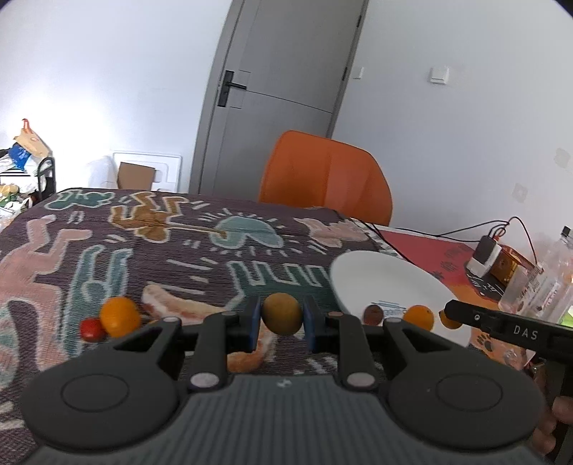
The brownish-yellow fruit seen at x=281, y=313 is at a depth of 5.1 in.
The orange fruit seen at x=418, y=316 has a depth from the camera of 10.7 in.
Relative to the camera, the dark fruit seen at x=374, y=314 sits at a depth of 10.8 in.
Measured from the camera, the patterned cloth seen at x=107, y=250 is 10.8 in away.
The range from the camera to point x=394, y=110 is 45.5 in.
